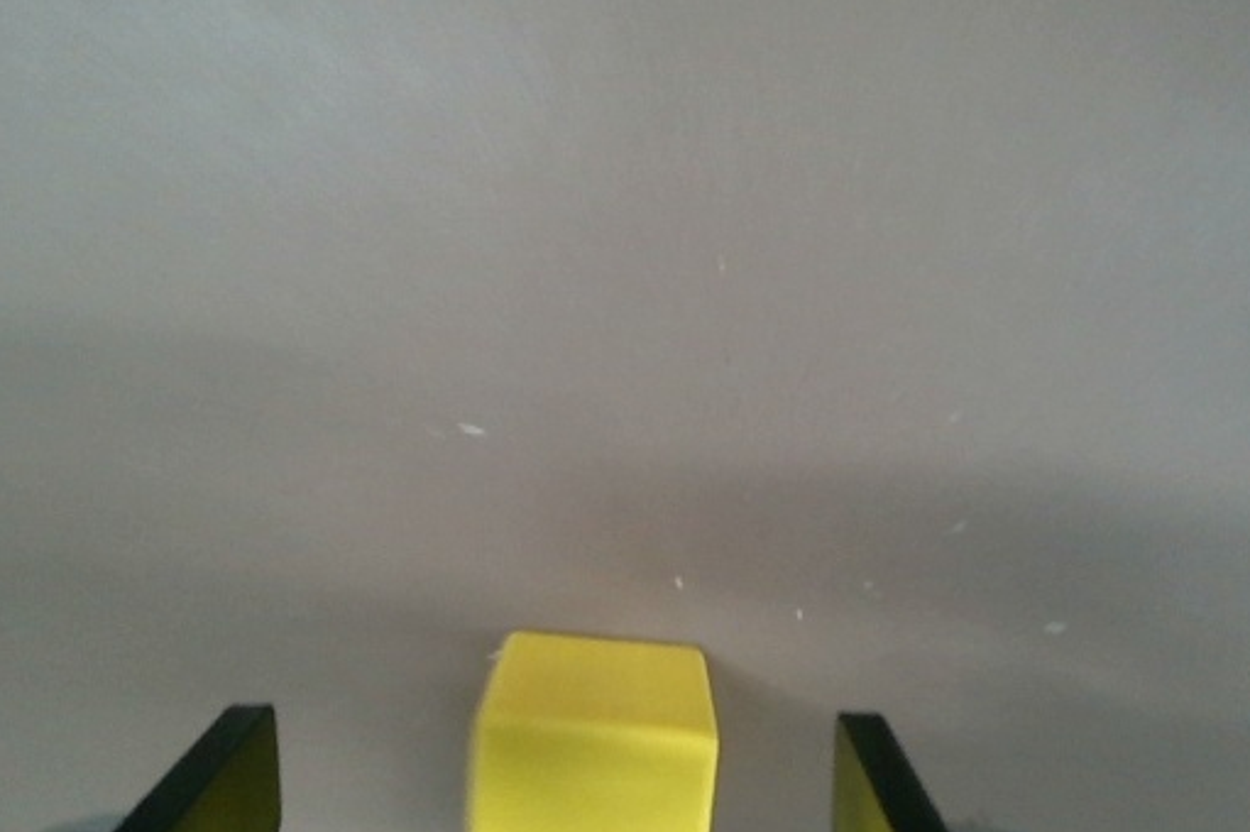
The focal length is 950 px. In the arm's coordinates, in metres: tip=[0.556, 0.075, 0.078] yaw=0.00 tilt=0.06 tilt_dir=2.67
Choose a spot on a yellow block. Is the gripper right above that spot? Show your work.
Yellow block: pixel (598, 735)
Going straight down, the gripper lands at: (598, 599)
Error right in the picture ~ 0.003 m
Error up in the picture ~ -0.015 m
Picture right, in the arm's axes = (cos(yaw), sin(yaw)) = (cos(0.00), sin(0.00)) = (1.000, 0.000)
Picture up, in the arm's axes = (-sin(yaw), cos(yaw)) = (0.000, 1.000)
Move = error right * picture right + error up * picture up = 0.003 * (1.000, 0.000) + (-0.015) * (0.000, 1.000) = (0.003, -0.015) m
New position = tip + move = (0.556, 0.075) + (0.003, -0.015) = (0.559, 0.060) m
Distance to move = sqrt(0.003**2 + (-0.015)**2) = 0.015 m
Lined up (within 0.02 m)? 0.015 < 0.02, so yes
